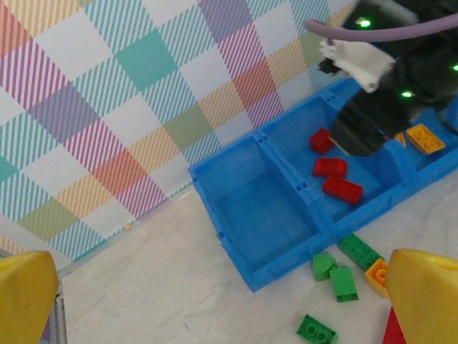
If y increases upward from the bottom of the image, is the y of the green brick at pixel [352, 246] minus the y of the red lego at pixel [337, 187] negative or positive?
negative

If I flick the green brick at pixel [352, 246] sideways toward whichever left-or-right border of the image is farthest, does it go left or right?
left

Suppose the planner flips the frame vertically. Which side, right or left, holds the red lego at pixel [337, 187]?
right

